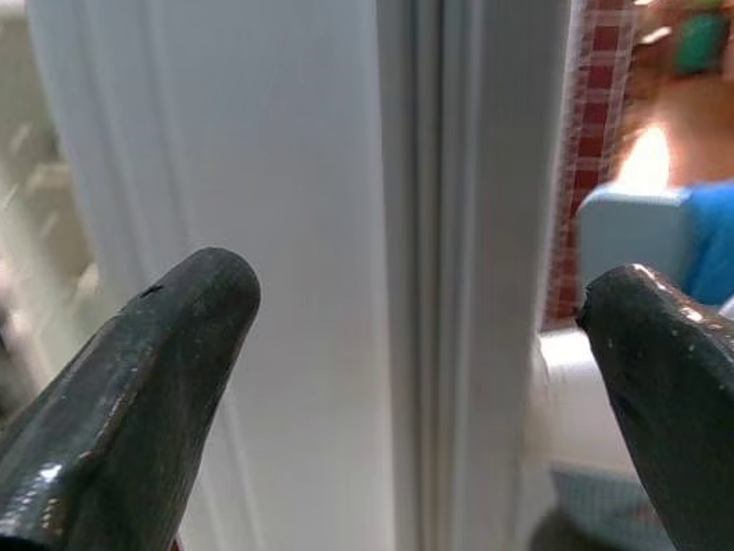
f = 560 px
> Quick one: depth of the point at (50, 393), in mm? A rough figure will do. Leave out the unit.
64
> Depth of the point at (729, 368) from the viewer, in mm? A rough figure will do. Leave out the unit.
66
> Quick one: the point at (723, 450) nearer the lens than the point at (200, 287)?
Yes
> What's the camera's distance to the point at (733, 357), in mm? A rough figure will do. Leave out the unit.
67
